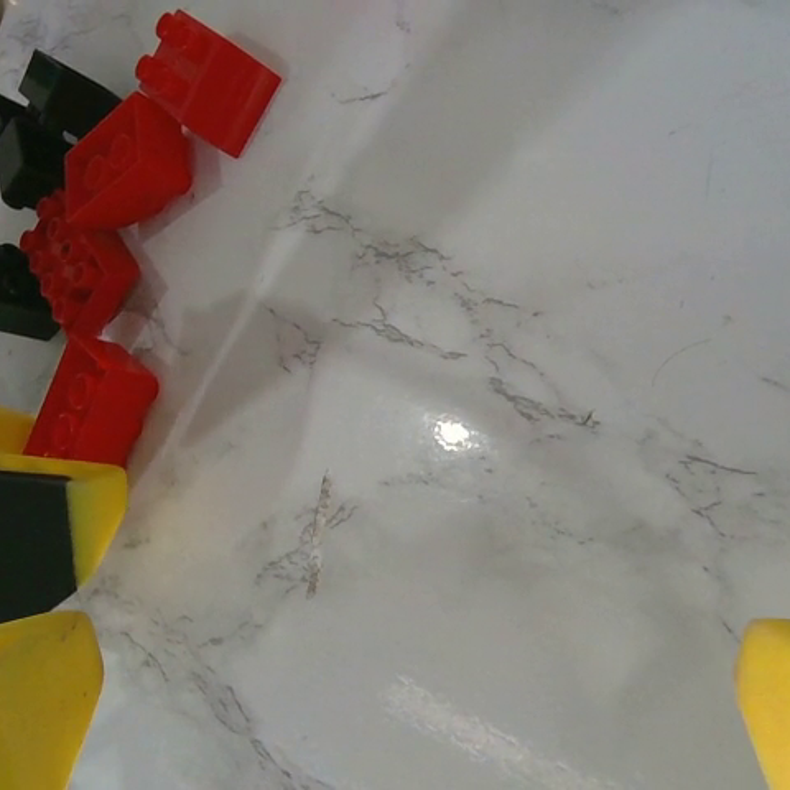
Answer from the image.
| grip width for the red lego seen at <208, 83> | 3.0 cm. |
